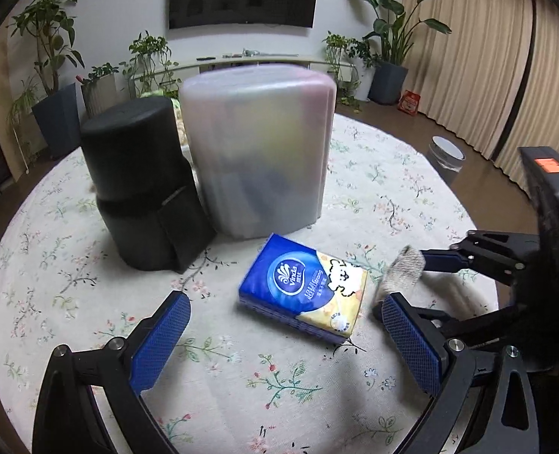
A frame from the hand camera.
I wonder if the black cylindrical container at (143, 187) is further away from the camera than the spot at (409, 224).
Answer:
no
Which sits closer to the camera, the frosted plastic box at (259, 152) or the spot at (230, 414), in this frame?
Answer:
the spot at (230, 414)
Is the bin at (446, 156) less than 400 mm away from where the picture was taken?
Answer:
no
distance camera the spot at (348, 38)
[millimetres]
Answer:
1779 mm
